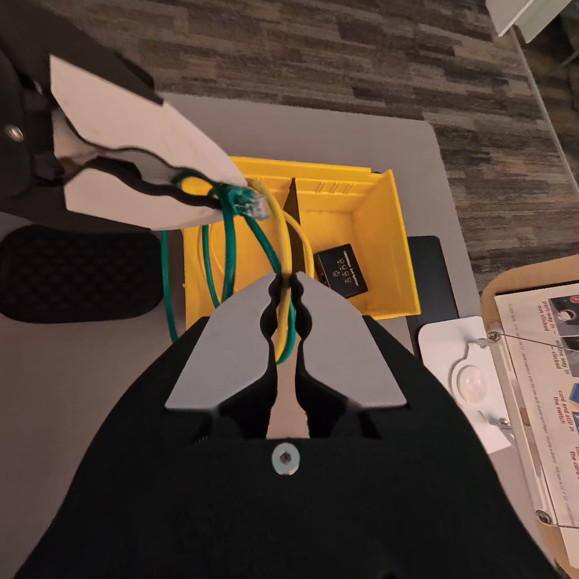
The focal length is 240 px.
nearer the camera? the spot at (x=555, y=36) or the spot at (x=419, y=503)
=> The spot at (x=419, y=503)
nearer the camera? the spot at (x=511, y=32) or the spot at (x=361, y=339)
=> The spot at (x=361, y=339)
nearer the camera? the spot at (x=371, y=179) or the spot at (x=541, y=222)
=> The spot at (x=371, y=179)
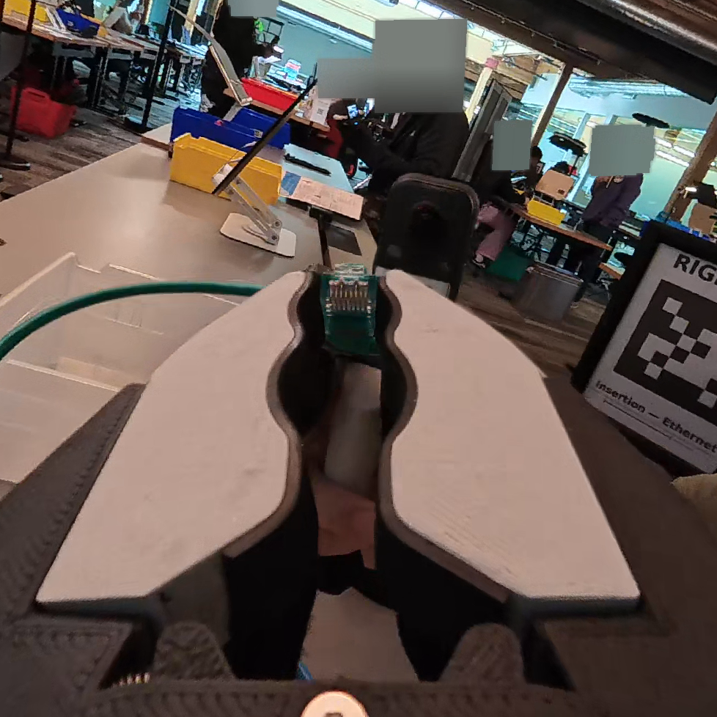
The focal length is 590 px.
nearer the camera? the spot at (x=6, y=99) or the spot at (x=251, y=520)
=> The spot at (x=251, y=520)
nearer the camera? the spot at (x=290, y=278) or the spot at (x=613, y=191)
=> The spot at (x=290, y=278)
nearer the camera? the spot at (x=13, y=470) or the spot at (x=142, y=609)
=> The spot at (x=142, y=609)
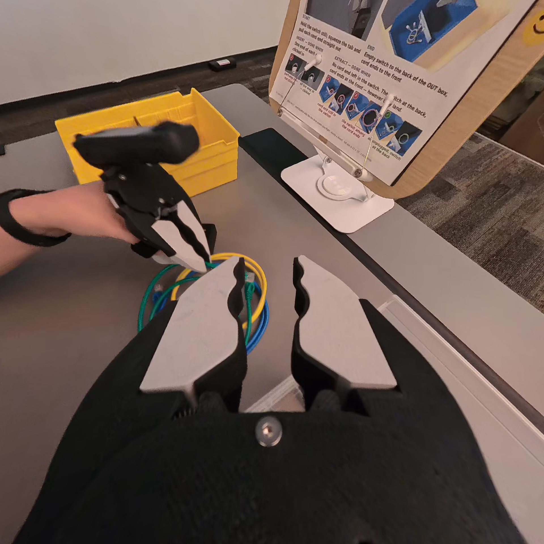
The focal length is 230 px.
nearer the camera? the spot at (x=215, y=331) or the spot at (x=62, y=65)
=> The spot at (x=215, y=331)
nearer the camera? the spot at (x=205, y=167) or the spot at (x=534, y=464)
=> The spot at (x=534, y=464)
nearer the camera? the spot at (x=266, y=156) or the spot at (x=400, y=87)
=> The spot at (x=400, y=87)
